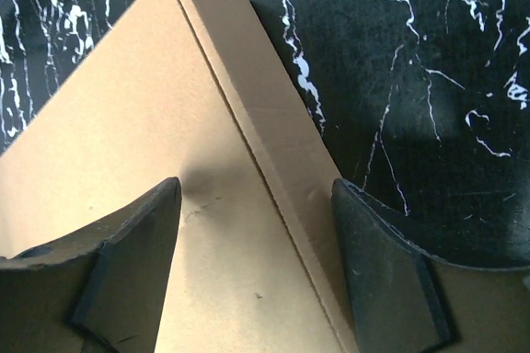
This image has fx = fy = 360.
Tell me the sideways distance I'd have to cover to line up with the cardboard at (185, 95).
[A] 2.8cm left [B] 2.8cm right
A
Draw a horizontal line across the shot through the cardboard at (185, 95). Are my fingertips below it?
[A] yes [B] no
A
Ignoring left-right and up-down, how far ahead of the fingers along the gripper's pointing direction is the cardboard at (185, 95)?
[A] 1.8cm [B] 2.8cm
B
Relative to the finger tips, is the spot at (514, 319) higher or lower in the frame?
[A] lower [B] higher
A
